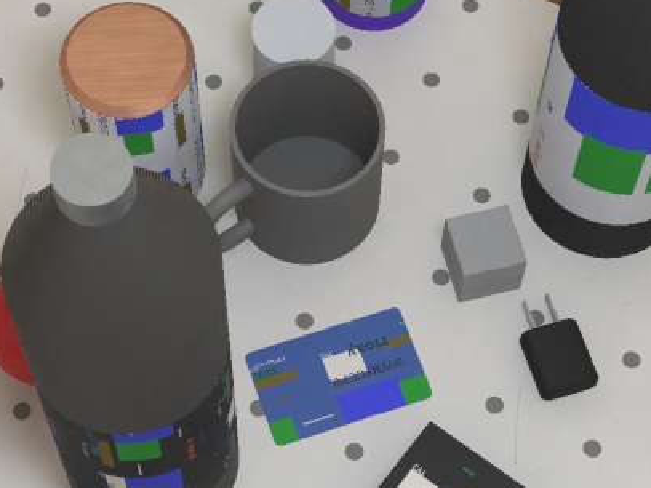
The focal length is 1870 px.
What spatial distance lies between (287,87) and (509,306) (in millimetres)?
164

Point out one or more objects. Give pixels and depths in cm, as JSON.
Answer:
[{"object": "can", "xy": [138, 87], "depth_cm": 90.1}, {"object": "charger", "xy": [557, 356], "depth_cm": 95.8}, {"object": "cube", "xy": [483, 253], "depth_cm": 96.2}]

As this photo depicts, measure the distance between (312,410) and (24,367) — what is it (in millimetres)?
149

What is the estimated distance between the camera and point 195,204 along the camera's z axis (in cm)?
74.2

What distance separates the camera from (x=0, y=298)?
0.925 metres

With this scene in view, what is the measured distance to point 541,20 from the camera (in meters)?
1.065

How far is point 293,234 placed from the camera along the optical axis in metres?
0.964

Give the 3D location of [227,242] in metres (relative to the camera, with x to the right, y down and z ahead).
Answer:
(-0.051, -0.001, 0.973)

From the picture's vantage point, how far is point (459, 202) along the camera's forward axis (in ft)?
3.324

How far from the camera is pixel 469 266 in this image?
959 millimetres

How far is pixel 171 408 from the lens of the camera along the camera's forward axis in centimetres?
77.7

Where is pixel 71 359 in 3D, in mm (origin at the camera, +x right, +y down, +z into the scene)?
(-98, 44, 719)

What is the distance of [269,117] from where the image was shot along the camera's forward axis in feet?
3.263
